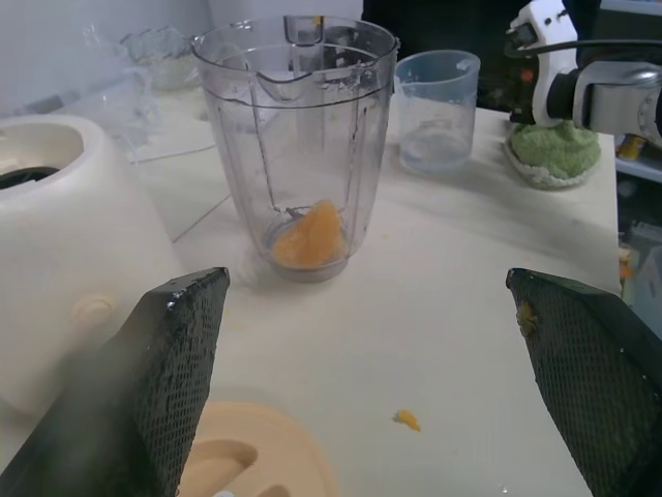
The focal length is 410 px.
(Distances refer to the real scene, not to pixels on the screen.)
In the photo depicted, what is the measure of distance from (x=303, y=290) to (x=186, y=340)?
264 millimetres

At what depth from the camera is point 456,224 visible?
0.40 m

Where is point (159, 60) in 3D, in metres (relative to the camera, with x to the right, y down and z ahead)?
(-0.268, -0.302, 0.628)

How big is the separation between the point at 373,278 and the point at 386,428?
13.1cm

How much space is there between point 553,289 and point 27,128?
0.28m

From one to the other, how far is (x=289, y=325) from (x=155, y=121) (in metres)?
0.41

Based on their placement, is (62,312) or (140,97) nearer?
(62,312)

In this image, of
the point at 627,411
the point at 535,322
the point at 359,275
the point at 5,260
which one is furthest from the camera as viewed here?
the point at 359,275

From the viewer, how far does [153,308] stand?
6.9cm

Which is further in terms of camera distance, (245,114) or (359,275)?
(359,275)

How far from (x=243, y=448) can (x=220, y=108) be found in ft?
0.64

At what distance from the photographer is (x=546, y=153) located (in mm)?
442

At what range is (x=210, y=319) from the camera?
0.284 feet

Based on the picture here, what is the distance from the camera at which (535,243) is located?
378mm

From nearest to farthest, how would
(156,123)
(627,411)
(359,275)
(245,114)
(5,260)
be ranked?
(627,411) → (5,260) → (245,114) → (359,275) → (156,123)

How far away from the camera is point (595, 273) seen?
351mm

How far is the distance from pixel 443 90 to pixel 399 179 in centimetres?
10.4

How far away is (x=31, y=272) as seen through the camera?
188 millimetres

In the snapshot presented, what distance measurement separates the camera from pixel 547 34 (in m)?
0.36

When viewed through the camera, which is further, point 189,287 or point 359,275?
point 359,275

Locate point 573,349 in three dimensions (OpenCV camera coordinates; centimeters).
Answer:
(4.5, 1.8, 7.3)

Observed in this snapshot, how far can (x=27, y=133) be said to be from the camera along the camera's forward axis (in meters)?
0.23

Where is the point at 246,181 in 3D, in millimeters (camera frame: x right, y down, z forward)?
(-55, -46, 265)
